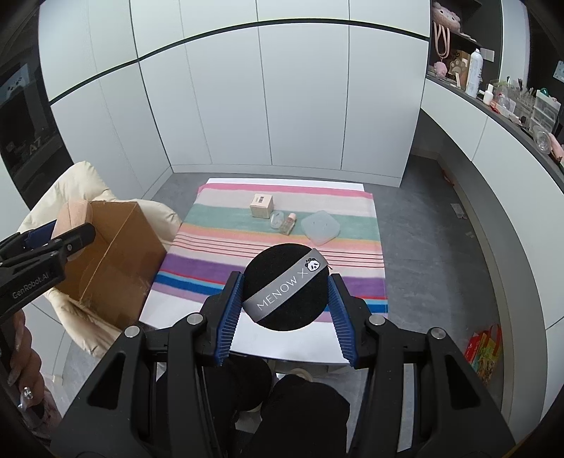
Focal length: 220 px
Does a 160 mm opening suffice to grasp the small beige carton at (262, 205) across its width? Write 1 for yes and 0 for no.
1
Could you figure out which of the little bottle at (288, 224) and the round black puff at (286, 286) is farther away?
The little bottle
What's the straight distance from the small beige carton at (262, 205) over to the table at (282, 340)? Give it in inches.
13.6 in
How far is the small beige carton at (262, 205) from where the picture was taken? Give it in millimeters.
580 mm
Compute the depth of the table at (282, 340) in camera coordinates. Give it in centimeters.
38.2 cm
